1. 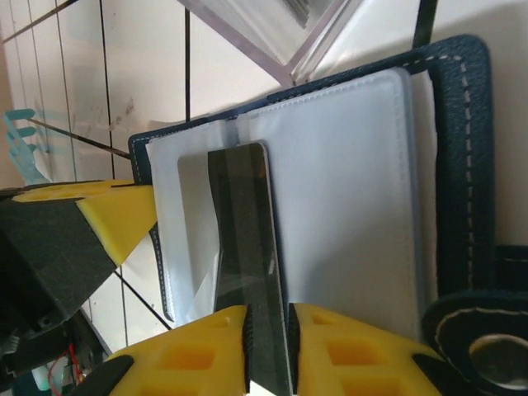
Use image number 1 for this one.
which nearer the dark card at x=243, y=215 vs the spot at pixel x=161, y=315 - The dark card at x=243, y=215
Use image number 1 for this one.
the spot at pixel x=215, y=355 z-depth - 7 centimeters
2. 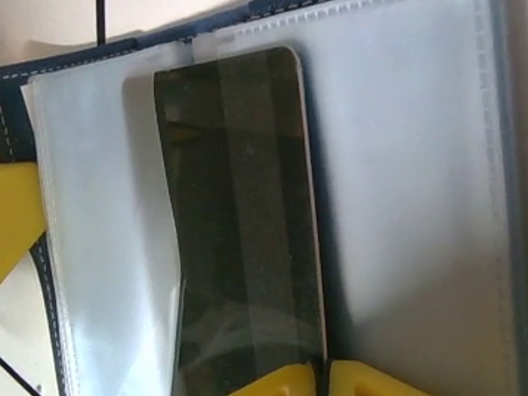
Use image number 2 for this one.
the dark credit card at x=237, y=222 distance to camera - 10 centimeters
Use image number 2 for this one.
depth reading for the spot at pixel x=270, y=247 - 10 centimeters
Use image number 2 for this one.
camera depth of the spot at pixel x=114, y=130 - 13 centimeters
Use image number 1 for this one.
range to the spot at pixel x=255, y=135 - 10 centimeters
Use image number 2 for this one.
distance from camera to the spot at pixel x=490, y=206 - 7 centimeters
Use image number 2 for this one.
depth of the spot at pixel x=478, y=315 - 8 centimeters
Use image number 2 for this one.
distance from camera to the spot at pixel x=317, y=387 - 8 centimeters
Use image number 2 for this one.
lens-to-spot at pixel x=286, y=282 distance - 10 centimeters
